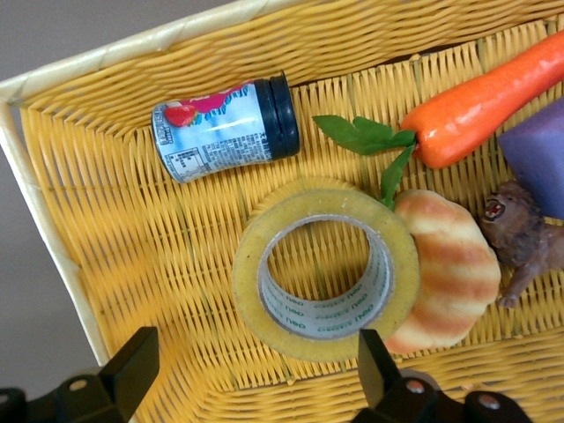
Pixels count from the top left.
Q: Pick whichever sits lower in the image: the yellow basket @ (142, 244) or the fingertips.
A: The fingertips are lower in the image.
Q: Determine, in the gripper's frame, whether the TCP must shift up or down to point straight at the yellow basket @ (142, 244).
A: Go up.
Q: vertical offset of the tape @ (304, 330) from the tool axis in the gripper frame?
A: Shift 2.2 centimetres down.
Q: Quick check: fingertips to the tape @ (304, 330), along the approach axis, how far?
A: I'd say 5.2 centimetres.
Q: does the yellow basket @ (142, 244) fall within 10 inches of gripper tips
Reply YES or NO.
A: YES
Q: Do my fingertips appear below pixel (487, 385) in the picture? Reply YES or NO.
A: NO.
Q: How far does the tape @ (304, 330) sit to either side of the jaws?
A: That's 2.4 centimetres to the right.
